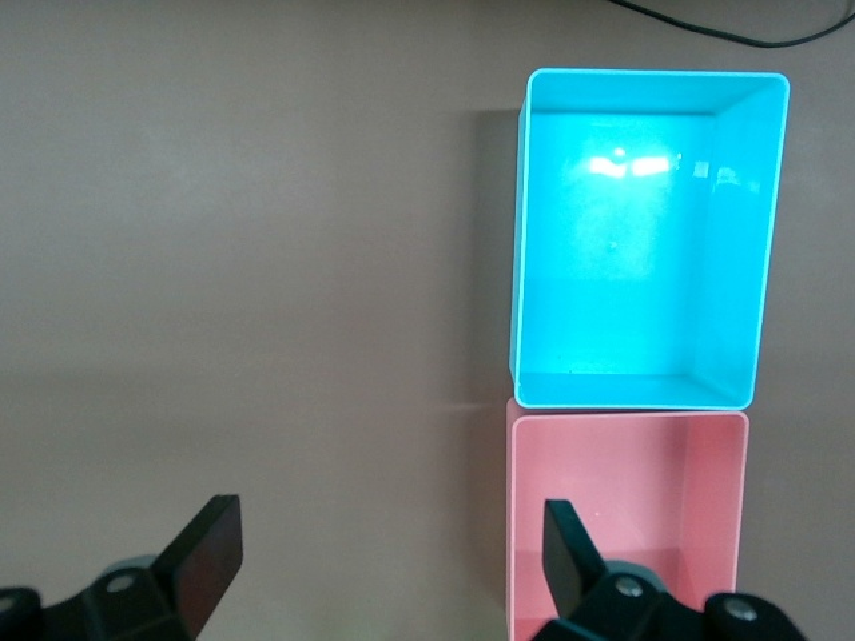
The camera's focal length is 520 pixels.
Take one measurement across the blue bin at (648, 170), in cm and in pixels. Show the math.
True size ≈ 32.4 cm
Edges: (641, 408), (655, 70)
Apparent size = sqrt((655 - 641)^2 + (408 - 70)^2) = 338 px
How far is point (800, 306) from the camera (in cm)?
60.2
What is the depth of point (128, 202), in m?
0.58
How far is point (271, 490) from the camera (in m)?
0.63
